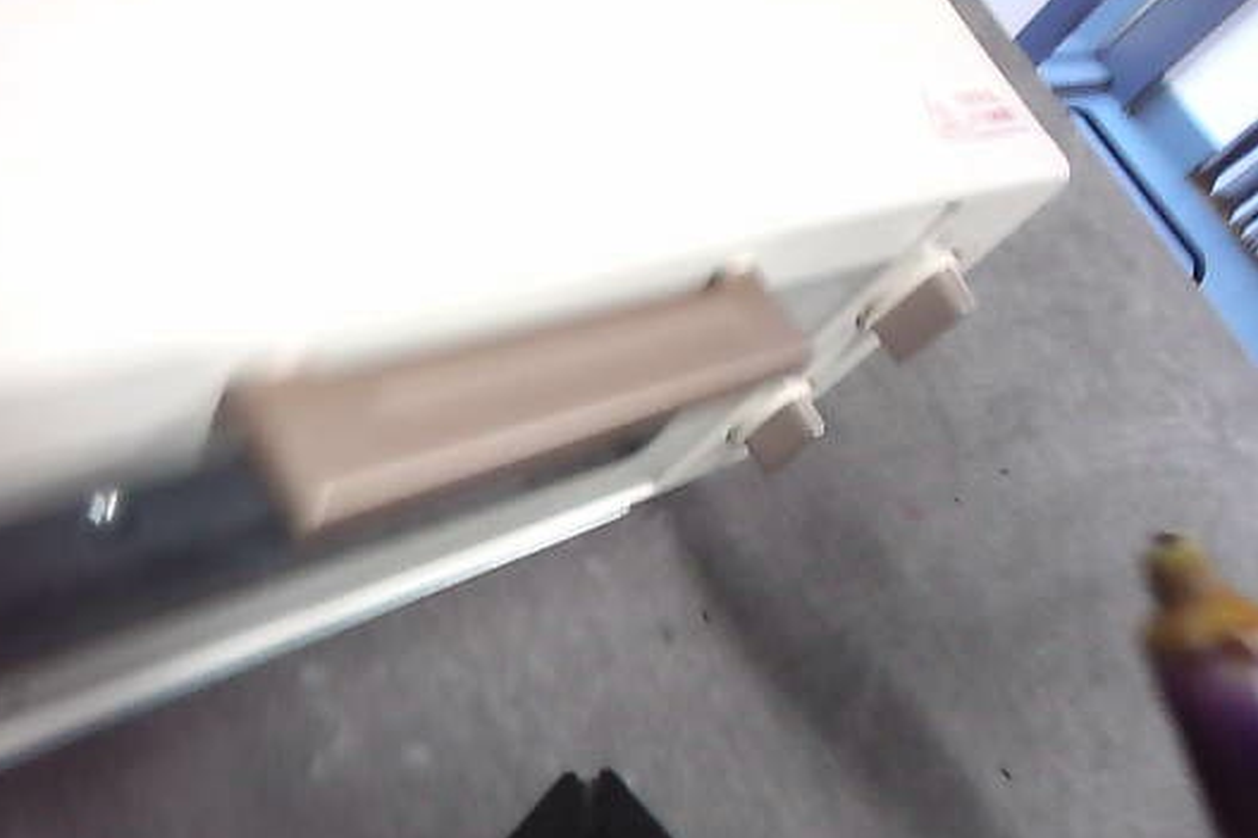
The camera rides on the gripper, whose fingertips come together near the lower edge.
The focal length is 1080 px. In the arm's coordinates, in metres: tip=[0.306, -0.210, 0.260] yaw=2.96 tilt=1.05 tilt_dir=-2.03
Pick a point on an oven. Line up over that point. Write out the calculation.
Oven: pixel (287, 185)
Going straight down, the gripper lands: below the picture
Offset right in the picture ≈ -0.049 m
Offset up in the picture ≈ 0.106 m
Picture right, in the arm's axes = (cos(yaw), sin(yaw)) = (cos(2.96), sin(2.96)) = (-0.984, 0.181)
Picture up, in the arm's axes = (-sin(yaw), cos(yaw)) = (-0.181, -0.984)
Move = offset right × picture right + offset up × picture up = -0.049 × (-0.984, 0.181) + 0.106 × (-0.181, -0.984) = (0.029, -0.113) m
Goal = tip + move = (0.306, -0.210) + (0.029, -0.113) = (0.335, -0.323) m
Length of the move = √(0.029² + (-0.113)²) = 0.117 m
Lined up to begin with (within 0.02 m)? 0.117 ≥ 0.02, so no
